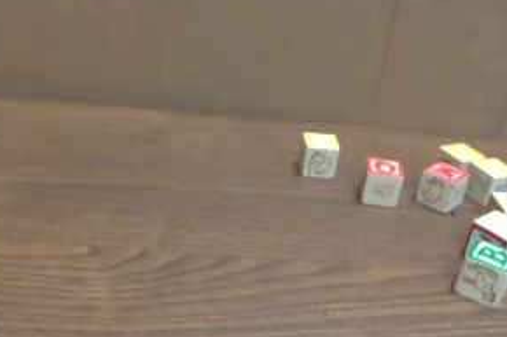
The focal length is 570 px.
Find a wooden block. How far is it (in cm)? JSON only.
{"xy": [443, 184], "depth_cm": 46.6}
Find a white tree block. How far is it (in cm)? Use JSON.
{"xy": [322, 147], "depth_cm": 49.5}
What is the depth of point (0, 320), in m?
0.326
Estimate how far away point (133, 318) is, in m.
0.338
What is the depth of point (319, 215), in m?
0.452
